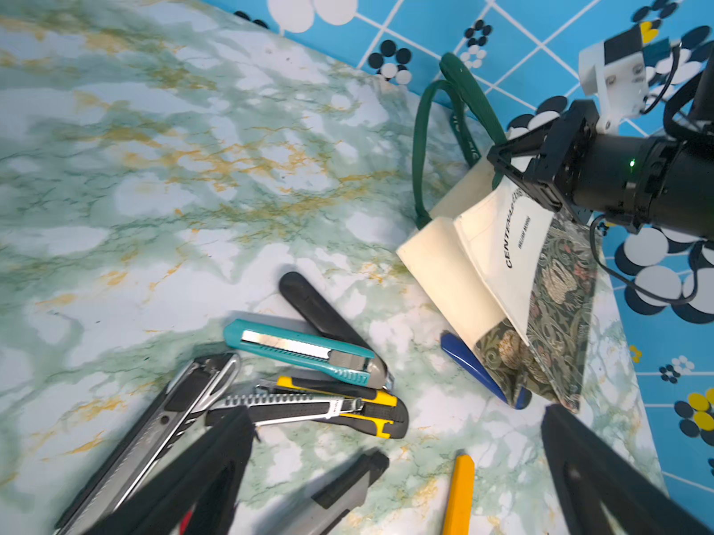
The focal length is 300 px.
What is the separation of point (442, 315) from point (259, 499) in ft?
0.859

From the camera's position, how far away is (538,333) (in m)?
0.346

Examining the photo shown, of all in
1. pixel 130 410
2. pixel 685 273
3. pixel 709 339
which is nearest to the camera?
pixel 130 410

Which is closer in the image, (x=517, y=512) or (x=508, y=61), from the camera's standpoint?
(x=517, y=512)

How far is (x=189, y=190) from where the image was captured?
314 millimetres

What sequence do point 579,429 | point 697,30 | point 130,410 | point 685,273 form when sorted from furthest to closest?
point 685,273 > point 697,30 > point 130,410 > point 579,429

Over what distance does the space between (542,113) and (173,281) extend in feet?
2.037

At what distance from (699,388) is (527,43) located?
66.4cm

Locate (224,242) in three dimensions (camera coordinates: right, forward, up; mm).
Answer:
(-128, 315, 25)

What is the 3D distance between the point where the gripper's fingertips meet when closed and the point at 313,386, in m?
0.216

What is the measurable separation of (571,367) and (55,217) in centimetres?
54.0

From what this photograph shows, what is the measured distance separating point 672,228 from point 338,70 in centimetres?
42.2

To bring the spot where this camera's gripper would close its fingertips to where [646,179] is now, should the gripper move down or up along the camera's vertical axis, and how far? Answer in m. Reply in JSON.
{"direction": "up", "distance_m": 0.102}

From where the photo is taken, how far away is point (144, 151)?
1.005 ft

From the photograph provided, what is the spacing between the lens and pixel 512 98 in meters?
0.482

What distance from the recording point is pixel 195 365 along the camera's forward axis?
0.271m

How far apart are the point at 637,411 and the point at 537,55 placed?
62.8cm

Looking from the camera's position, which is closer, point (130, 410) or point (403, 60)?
point (130, 410)

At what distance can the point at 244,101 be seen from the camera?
0.358 m

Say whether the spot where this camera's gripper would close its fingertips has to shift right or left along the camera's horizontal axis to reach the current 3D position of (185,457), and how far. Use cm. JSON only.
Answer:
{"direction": "left", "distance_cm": 5.1}

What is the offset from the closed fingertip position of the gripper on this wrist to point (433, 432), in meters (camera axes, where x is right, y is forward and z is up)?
(0.081, 0.256, -0.135)

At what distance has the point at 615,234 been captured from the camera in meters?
0.649

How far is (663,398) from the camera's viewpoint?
548mm

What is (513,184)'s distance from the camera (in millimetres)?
308

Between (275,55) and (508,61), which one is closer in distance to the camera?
(275,55)

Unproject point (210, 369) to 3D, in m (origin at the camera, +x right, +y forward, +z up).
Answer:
(-0.120, 0.273, -0.079)

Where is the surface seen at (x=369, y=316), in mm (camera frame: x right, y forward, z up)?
(18, 357, -53)
